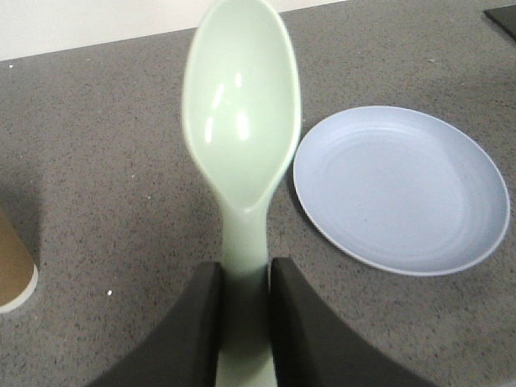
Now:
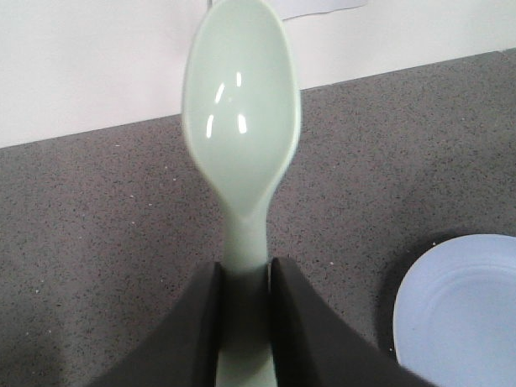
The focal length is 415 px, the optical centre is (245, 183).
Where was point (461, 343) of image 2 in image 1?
[347, 181]
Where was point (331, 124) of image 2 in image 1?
hidden
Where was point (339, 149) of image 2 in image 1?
hidden
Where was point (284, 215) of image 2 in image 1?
hidden
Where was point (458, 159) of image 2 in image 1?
[368, 66]
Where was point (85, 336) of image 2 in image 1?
[57, 186]
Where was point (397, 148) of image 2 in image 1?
[319, 59]
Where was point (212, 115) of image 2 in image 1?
moved
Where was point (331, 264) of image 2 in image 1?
hidden
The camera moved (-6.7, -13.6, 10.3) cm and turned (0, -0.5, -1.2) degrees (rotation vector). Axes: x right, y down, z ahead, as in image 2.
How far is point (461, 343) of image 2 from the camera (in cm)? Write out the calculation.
Same point in image 1: (347, 181)
Lens distortion: small
Corrected for the turn = (347, 181) rotated by (0, 0.5, 1.2) degrees = (351, 183)
Shift in y = 183 − 343 = -160 px
Pixels from centre = 183 − 183 = 0 px
Depth = (focal length × move down − pixels from centre × move ahead) / shift = (415 × (-13.6) − 0 × 10.3) / (-160) = (-5644 − 0) / (-160) = -5644 / (-160) = 35.3 cm
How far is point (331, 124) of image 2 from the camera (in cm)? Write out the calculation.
Same point in image 1: hidden, so can't triangulate
Depth ≈ 53.5 cm
